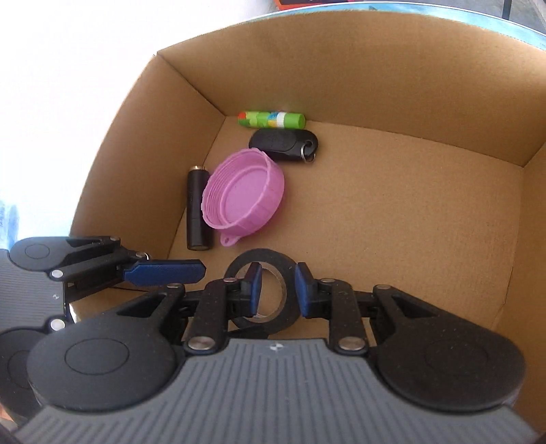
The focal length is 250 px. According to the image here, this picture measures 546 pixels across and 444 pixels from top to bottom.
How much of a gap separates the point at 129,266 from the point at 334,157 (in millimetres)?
176

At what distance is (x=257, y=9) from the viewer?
1.011 meters

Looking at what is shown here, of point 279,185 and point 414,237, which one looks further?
point 279,185

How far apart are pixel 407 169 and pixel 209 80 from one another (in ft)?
0.600

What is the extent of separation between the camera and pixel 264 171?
21.2 centimetres

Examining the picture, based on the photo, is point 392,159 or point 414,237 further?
point 392,159

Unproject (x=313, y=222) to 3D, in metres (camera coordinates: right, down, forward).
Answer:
(0.030, 0.010, 0.202)

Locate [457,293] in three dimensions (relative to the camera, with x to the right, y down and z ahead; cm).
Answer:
(13.0, 6.0, 14.1)

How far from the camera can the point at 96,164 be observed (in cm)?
15.9

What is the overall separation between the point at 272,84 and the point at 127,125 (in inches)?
4.78

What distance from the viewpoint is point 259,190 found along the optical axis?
210 mm

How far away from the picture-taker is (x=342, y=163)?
0.666ft

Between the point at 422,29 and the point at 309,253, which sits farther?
the point at 309,253

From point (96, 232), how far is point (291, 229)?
162 mm

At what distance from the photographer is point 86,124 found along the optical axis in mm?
597

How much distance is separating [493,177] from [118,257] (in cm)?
27.9

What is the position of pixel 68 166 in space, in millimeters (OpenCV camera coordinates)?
(-635, -129, 582)

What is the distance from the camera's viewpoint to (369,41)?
0.361 ft

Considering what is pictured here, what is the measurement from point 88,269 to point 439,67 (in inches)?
8.93

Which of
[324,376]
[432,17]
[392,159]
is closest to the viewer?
[324,376]

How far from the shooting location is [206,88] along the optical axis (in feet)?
0.705

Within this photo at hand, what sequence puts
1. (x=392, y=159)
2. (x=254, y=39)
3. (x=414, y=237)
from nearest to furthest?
(x=254, y=39) < (x=414, y=237) < (x=392, y=159)

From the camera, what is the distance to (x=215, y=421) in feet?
0.105
